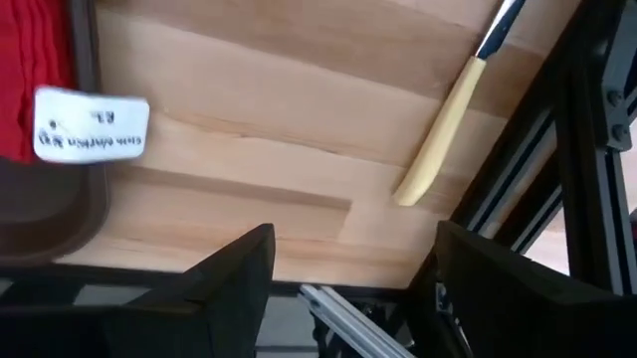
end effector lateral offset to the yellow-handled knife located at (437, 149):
7.0 centimetres right
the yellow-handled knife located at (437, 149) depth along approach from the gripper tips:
12.1 centimetres
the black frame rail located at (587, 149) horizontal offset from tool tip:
13.7 centimetres right
